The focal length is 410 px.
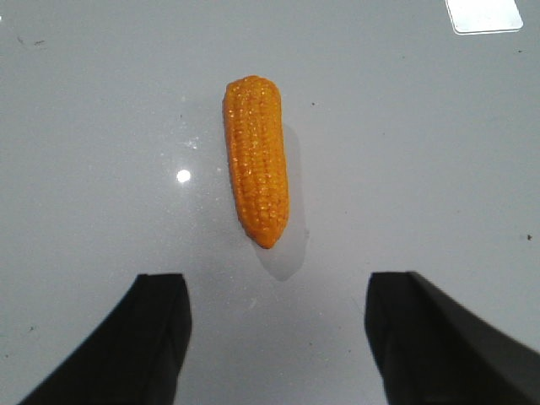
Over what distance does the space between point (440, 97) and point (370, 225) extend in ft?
0.432

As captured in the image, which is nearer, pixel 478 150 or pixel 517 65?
pixel 478 150

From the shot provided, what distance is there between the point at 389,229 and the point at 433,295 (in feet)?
0.682

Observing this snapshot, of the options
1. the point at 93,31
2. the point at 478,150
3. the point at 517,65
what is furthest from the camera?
the point at 93,31

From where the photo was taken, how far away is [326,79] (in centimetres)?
36.2

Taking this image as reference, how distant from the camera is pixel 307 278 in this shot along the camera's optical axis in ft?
0.933

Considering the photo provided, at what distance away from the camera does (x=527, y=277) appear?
275mm

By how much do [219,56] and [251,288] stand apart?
0.217 meters

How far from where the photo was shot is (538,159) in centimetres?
31.3

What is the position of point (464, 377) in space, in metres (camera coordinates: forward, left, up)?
(0.076, -0.036, -0.033)

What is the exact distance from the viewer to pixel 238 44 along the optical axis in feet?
1.275

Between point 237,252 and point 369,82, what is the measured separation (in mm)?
186

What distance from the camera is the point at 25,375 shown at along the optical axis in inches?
10.62

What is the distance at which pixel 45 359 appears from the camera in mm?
273

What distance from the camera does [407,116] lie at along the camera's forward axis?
1.111 ft

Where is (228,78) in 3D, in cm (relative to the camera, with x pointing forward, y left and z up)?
(37.1, 3.5, 10.2)

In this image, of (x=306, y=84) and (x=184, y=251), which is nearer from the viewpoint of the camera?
(x=184, y=251)

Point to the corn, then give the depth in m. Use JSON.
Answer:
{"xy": [258, 160], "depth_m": 0.282}
